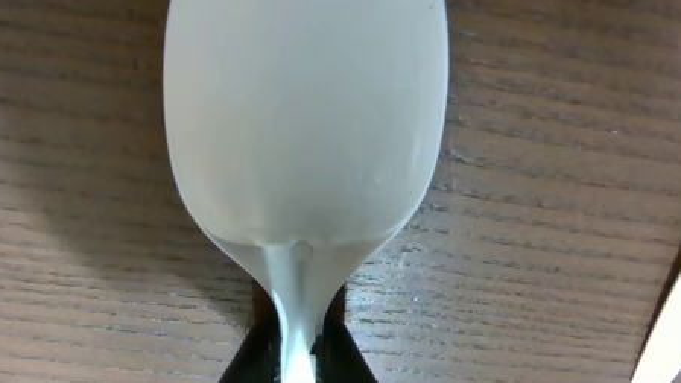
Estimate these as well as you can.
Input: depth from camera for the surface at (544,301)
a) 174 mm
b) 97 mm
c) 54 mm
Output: b
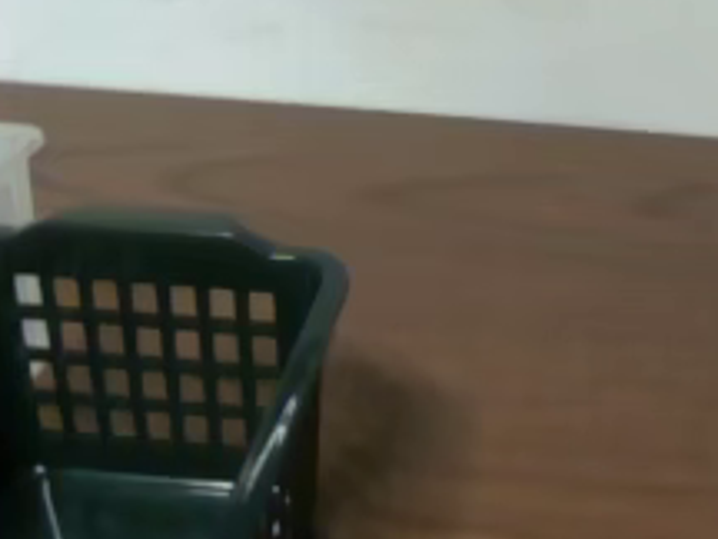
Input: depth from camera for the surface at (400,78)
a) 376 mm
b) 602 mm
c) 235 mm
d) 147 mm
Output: b
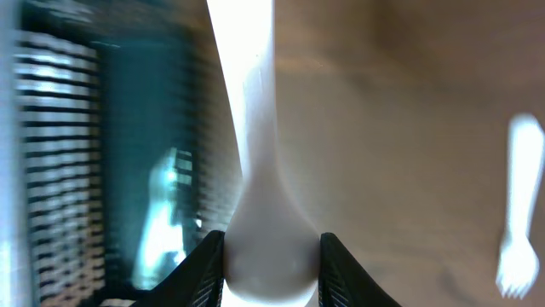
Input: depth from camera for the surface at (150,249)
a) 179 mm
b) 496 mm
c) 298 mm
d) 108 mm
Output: c
